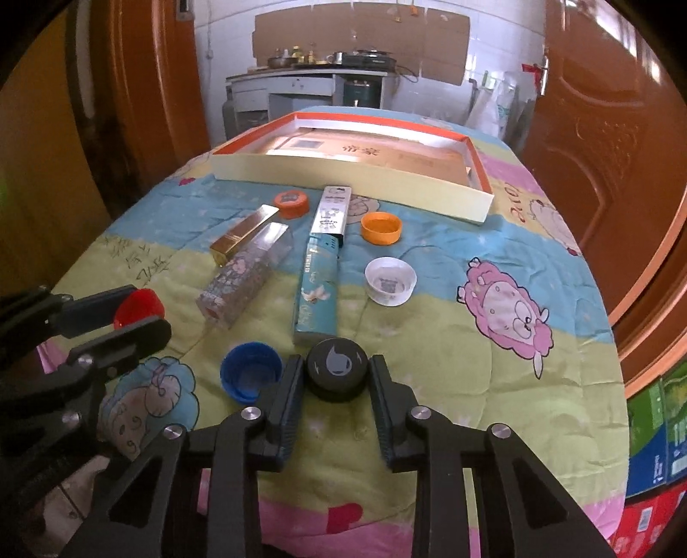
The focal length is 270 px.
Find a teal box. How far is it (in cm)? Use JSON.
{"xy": [316, 295], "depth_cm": 14.4}
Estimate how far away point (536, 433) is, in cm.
9.8
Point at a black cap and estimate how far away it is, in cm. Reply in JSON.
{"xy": [337, 363], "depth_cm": 11.6}
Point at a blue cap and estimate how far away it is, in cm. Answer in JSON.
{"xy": [249, 367], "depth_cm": 12.5}
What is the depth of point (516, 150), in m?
1.159
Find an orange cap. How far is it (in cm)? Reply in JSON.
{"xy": [380, 227], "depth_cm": 19.4}
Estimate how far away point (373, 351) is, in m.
0.134
